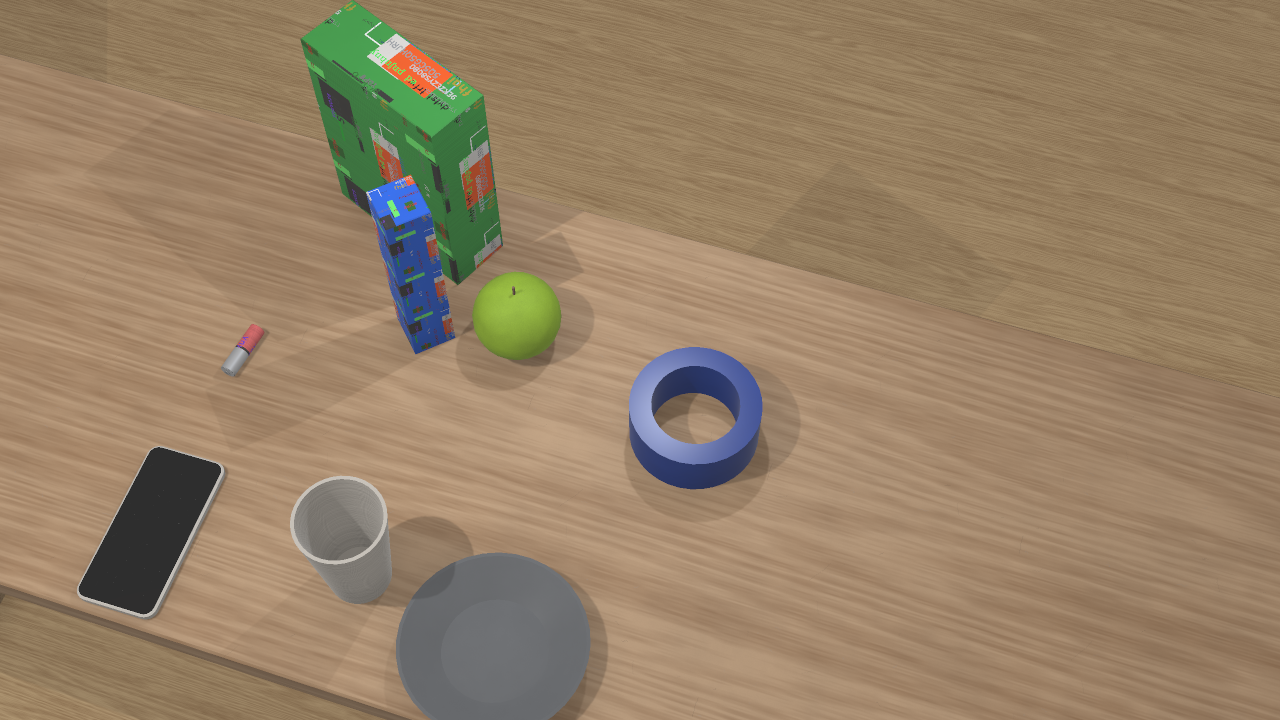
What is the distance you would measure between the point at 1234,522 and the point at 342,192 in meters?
0.86

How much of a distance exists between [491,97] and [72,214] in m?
1.31

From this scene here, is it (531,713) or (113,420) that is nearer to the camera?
(531,713)

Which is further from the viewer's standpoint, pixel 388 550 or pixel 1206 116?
pixel 1206 116

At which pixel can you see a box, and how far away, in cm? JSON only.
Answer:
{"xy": [406, 130], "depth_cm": 128.2}

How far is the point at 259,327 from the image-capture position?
1406 millimetres

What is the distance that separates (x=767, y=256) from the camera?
100.75 inches

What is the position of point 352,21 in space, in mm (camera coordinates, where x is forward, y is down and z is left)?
(1318, -286, 243)

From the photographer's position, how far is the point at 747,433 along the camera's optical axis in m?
1.31

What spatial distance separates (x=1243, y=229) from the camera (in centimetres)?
258.8

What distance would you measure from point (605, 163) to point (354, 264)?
48.86 inches

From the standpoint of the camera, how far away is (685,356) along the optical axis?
4.432 feet

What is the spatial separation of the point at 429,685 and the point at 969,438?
51.0 cm

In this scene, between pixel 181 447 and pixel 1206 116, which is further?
pixel 1206 116

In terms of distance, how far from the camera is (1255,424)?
1.37 meters

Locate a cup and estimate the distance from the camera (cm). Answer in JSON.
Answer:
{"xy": [344, 533], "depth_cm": 128.6}

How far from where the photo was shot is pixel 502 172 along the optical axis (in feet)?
8.68

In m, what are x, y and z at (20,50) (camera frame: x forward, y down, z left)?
(2.781, -0.552, 1.105)

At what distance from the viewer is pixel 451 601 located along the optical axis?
127.7 centimetres
